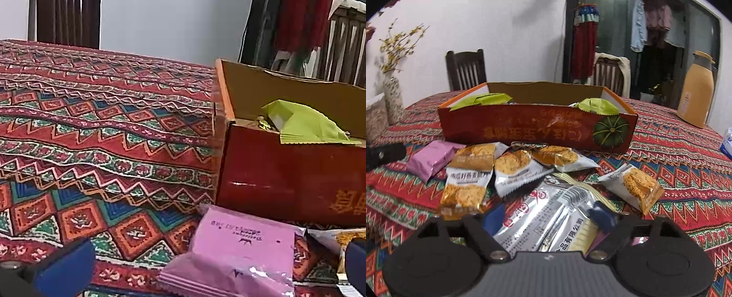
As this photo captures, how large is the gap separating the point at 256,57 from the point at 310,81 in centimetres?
144.2

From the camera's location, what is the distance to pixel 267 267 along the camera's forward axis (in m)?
0.206

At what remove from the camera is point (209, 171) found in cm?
34.4

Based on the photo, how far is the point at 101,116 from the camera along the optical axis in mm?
427

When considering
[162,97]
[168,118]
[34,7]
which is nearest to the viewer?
[168,118]

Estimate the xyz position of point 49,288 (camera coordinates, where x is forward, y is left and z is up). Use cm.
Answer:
(10.3, 3.9, -4.0)

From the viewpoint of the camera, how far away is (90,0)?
1.135 m

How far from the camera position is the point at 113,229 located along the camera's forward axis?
0.251 m

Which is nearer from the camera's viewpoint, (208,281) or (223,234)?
(208,281)

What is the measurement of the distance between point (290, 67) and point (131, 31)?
797 millimetres

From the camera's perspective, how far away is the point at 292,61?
1598mm

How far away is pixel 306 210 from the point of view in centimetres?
28.0

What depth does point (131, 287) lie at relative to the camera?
20.6cm

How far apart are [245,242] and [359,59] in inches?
64.74

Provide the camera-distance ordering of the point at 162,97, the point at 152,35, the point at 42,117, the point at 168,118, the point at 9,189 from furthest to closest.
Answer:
the point at 152,35 → the point at 162,97 → the point at 168,118 → the point at 42,117 → the point at 9,189

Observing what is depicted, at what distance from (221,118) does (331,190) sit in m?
0.097

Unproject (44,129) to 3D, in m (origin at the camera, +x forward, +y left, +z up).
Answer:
(0.373, 0.138, 0.018)

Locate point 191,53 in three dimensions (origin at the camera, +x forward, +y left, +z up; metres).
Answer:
(1.975, -0.040, 0.486)

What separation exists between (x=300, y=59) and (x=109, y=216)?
148.3cm

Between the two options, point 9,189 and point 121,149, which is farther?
point 121,149

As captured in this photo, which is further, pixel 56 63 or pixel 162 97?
pixel 56 63

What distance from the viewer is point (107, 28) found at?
4.839 ft

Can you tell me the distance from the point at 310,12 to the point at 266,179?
1.420 m
